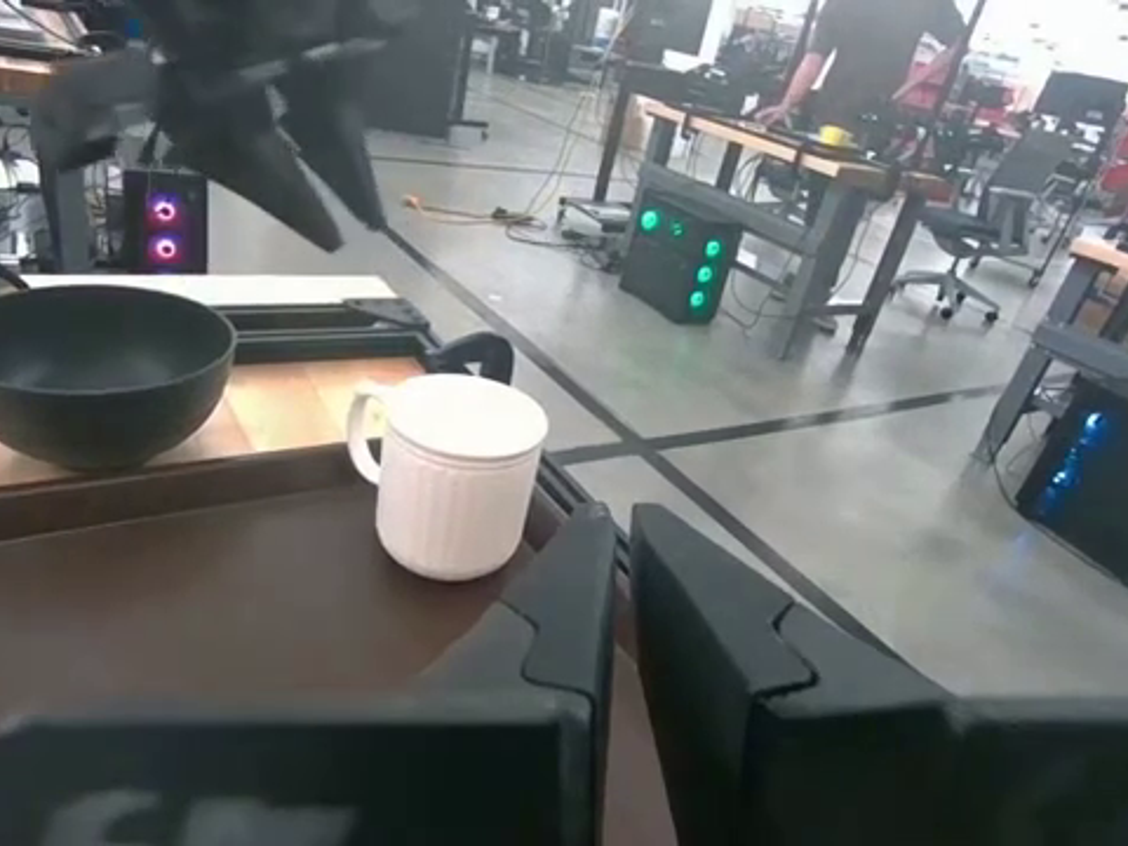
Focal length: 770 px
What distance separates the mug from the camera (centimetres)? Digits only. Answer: 38.6
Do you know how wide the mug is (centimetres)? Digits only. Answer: 9.0
